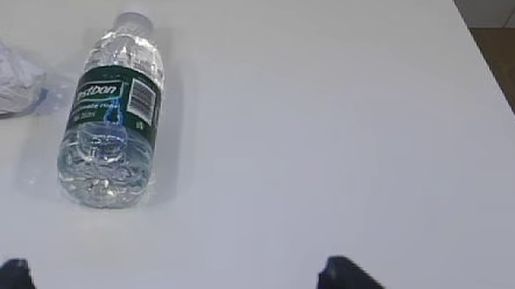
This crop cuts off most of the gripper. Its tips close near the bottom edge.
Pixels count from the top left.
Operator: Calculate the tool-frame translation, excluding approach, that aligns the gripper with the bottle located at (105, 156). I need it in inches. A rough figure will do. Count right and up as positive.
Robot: [-2, -3]
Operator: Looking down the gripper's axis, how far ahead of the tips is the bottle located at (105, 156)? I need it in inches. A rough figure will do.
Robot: 9
